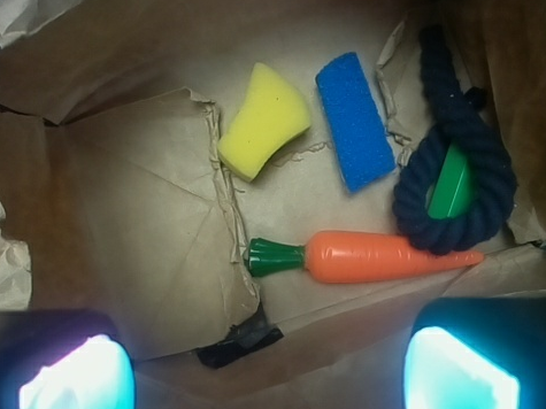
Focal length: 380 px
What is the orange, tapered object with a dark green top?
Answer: It appears to be an artificial carrot.
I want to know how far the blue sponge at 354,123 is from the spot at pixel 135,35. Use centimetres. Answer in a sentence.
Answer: Going straight from the blue sponge at 354,123 to the spot at pixel 135,35 covers 12.3 cm.
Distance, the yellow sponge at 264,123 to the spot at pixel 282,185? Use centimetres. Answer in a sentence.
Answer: In the real scene, the yellow sponge at 264,123 and the spot at pixel 282,185 are separated by 4.4 cm, point to point.
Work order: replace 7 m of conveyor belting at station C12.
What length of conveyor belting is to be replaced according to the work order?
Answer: 7 m
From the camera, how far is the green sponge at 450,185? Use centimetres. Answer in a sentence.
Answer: From where the picture was taken, the green sponge at 450,185 is about 19.8 cm away.
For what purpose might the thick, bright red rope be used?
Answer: The rope is dark navy, not red.
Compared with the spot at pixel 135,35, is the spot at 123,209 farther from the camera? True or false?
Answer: True
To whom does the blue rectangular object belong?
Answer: The owner of the blue object cannot be determined from the photo.
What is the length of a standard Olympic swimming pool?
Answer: 50 metres
